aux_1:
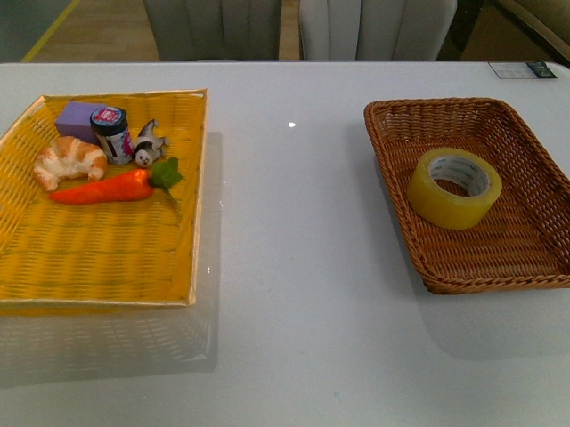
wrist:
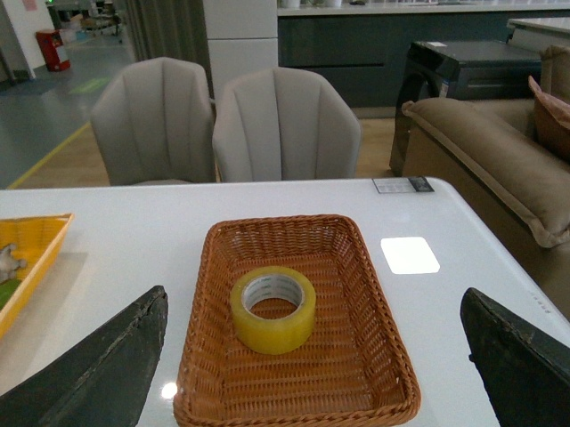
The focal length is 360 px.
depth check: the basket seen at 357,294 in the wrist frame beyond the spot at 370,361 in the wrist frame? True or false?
True.

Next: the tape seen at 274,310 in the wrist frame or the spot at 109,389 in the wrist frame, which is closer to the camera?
Between the spot at 109,389 in the wrist frame and the tape seen at 274,310 in the wrist frame, the nearer to the camera turns out to be the spot at 109,389 in the wrist frame.

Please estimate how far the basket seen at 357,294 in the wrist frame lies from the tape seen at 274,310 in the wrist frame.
The Euclidean distance from the basket seen at 357,294 in the wrist frame to the tape seen at 274,310 in the wrist frame measures 122 millimeters.

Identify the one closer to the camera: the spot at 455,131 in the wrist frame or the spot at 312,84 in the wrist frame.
From the camera's viewpoint, the closer of the spot at 455,131 in the wrist frame and the spot at 312,84 in the wrist frame is the spot at 312,84 in the wrist frame.

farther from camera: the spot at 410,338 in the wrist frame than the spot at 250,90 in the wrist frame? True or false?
False.

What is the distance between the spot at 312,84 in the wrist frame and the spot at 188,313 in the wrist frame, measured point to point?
The real-world distance between the spot at 312,84 in the wrist frame and the spot at 188,313 in the wrist frame is approximately 760 millimeters.

